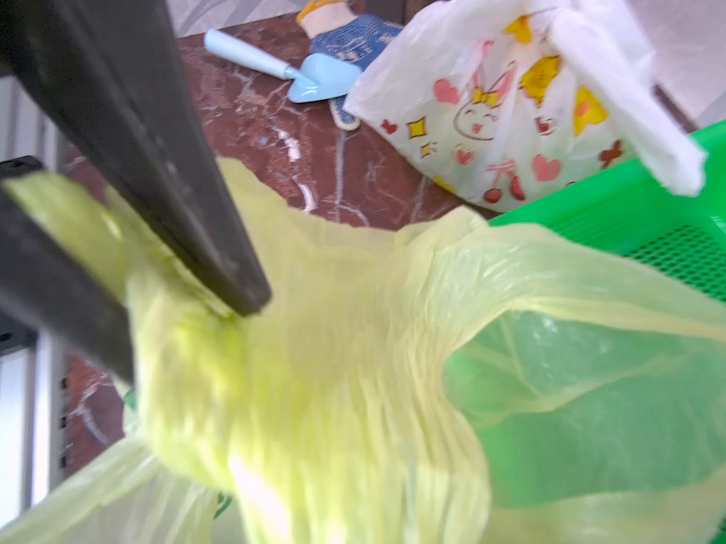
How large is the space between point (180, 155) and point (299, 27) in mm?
502

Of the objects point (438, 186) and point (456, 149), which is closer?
point (456, 149)

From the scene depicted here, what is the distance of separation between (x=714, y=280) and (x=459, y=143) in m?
0.280

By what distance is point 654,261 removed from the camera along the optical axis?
0.987ft

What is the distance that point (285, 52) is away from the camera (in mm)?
440

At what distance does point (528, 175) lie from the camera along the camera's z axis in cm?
29.0

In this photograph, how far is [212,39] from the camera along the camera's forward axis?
0.416 metres

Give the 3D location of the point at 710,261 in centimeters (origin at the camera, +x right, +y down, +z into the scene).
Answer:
(34.8, -1.0, 29.6)

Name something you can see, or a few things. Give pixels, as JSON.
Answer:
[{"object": "yellow-green bag", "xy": [342, 404]}]

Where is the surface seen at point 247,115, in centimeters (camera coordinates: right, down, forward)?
(-13.5, -17.3, 40.3)

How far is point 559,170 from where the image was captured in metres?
0.277

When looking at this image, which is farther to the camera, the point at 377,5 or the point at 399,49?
the point at 377,5

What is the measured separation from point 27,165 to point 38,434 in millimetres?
257

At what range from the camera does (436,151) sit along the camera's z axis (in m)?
0.320

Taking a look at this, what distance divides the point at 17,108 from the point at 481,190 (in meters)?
0.538

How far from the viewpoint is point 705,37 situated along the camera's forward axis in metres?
0.354

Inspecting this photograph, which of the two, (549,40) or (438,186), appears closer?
(549,40)

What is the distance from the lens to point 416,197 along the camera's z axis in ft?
1.143
